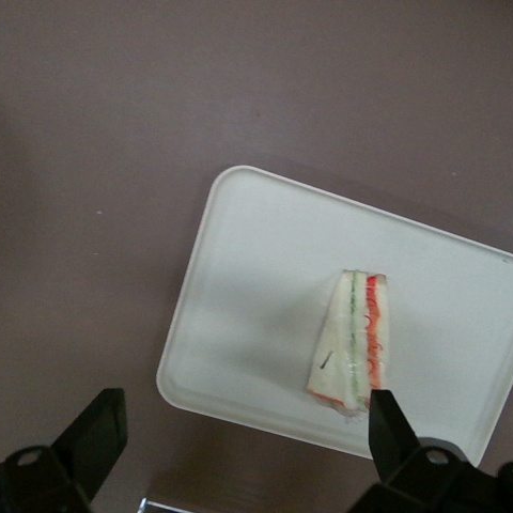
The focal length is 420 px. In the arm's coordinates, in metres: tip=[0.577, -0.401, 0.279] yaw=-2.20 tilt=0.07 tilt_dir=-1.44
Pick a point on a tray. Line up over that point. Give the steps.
Tray: at (248, 278)
Going straight down, the gripper lands at: (255, 281)
Error right in the picture ≈ -0.007 m
Error up in the picture ≈ 0.003 m
Picture right, in the arm's axes = (cos(yaw), sin(yaw)) = (cos(-2.20), sin(-2.20)) = (-0.589, -0.808)
Picture up, in the arm's axes = (-sin(yaw), cos(yaw)) = (0.808, -0.589)
Move = error right · picture right + error up · picture up = -0.007 · (-0.589, -0.808) + 0.003 · (0.808, -0.589) = (0.007, 0.004) m
Goal = tip + move = (0.577, -0.401) + (0.007, 0.004) = (0.584, -0.397) m
Distance to move = √(0.007² + 0.004²) = 0.008 m
Lined up before moving (within 0.02 m)? 0.008 < 0.02, so yes
